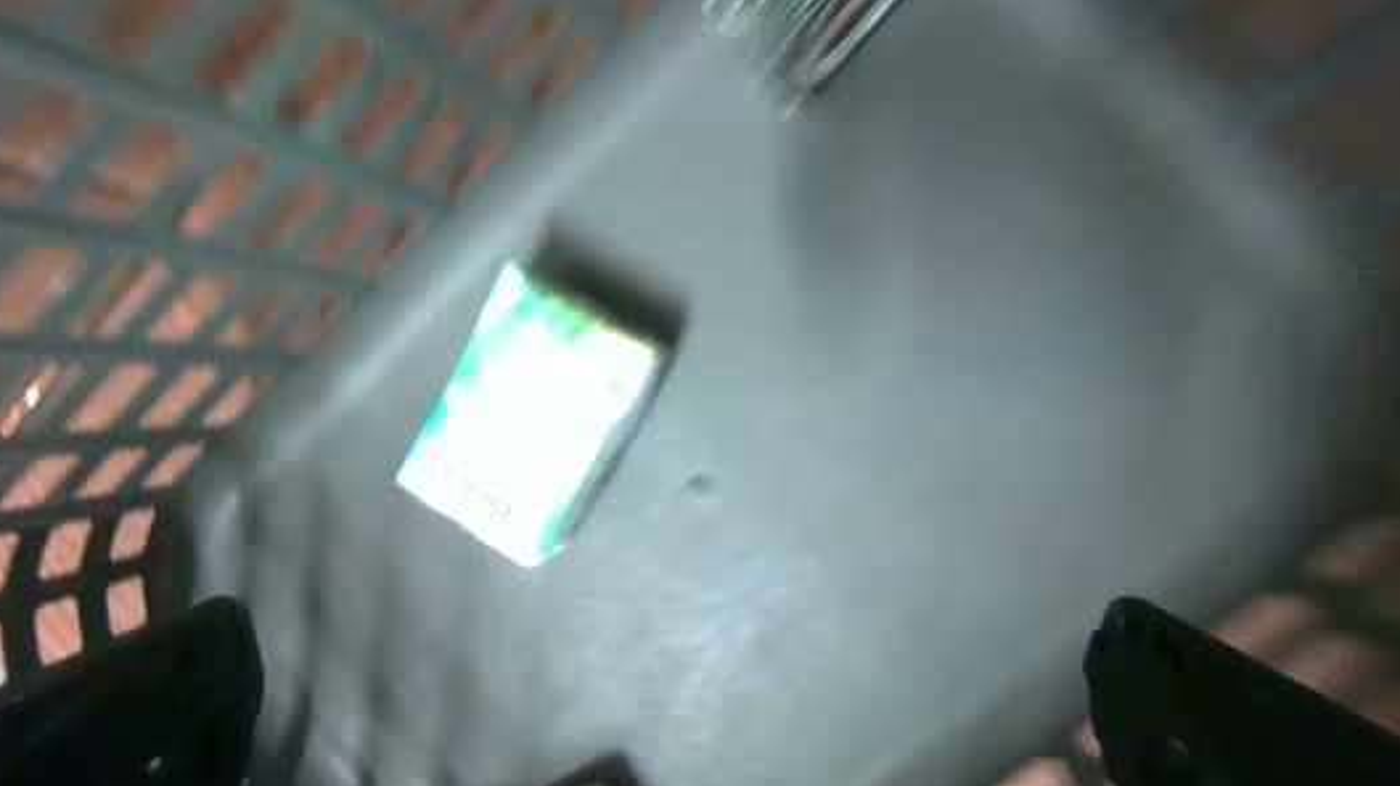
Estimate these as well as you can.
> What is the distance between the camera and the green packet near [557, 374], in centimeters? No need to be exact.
~25 cm
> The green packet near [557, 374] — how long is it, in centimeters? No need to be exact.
~8 cm
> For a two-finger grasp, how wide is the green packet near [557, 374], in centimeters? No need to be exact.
~5 cm
